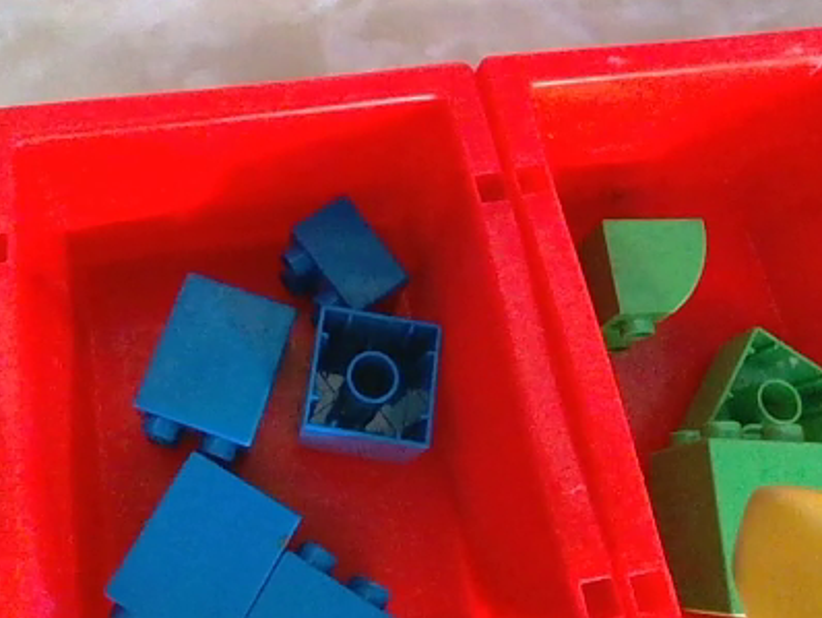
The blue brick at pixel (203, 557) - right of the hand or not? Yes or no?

no

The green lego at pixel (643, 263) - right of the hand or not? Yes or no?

yes

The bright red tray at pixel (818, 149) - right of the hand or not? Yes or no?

yes

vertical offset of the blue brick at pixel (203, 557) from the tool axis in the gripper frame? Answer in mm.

down 84 millimetres

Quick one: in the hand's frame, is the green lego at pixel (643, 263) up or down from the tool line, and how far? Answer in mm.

down 39 millimetres

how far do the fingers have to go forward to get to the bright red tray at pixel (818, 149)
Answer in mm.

about 155 millimetres

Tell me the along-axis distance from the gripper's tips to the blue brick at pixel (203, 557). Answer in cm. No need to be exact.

about 7 centimetres

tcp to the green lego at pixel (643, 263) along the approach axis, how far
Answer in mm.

about 136 millimetres

